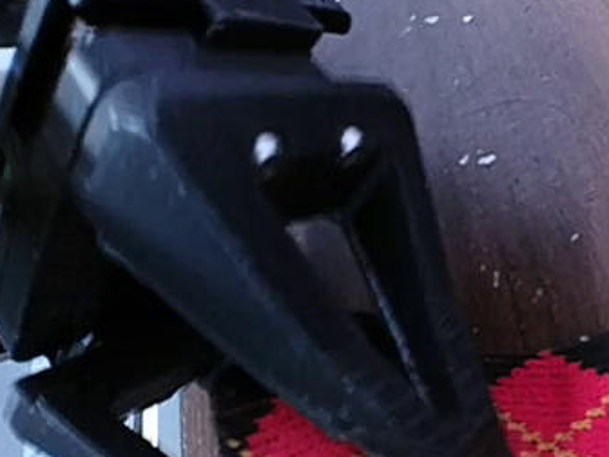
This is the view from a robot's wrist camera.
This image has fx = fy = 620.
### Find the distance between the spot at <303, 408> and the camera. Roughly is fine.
about 0.08 metres

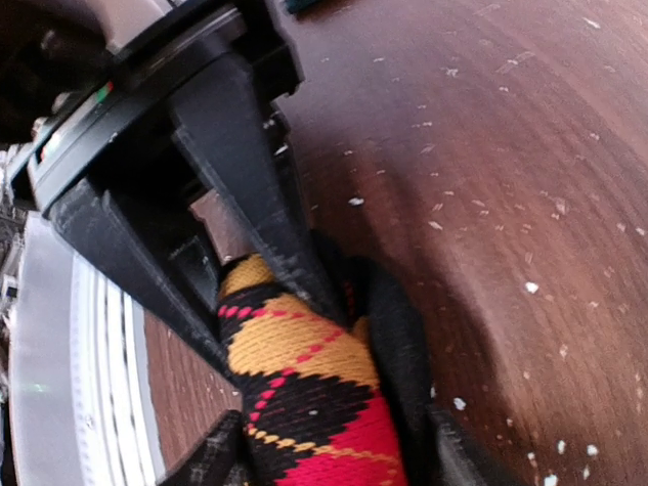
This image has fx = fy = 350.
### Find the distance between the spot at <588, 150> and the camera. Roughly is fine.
about 0.09 metres

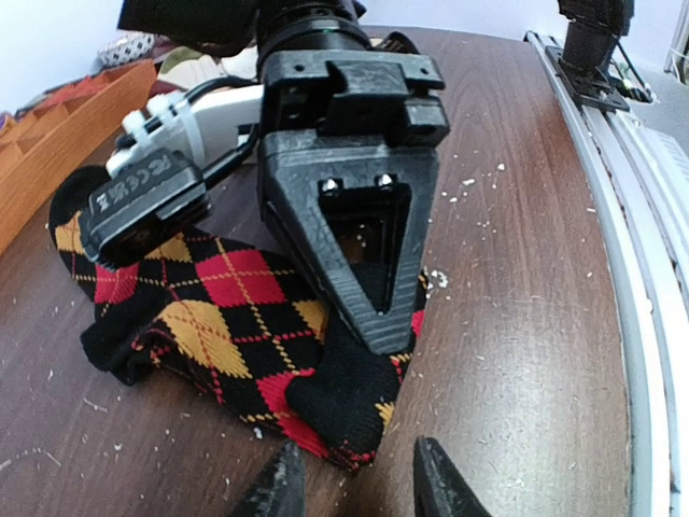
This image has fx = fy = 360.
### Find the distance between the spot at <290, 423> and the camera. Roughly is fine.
about 0.13 metres

